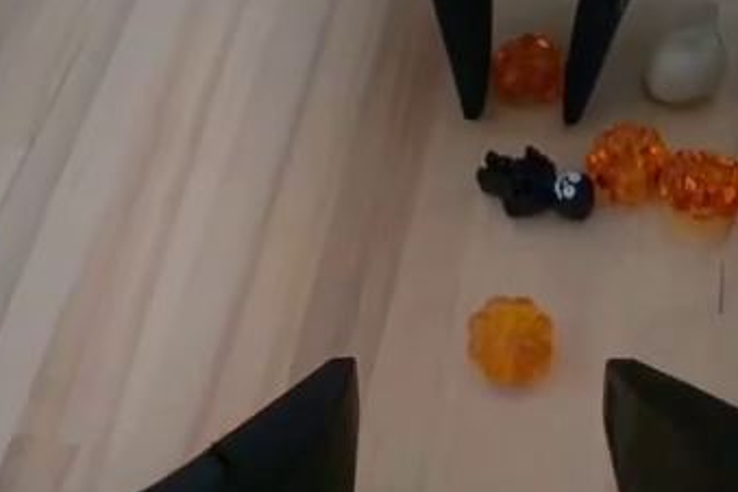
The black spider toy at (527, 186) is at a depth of 20.7 centimetres.
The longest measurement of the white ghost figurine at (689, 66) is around 2.8 centimetres.
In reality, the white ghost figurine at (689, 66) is 2.0 centimetres wide.
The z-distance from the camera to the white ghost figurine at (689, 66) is 20.5 centimetres.
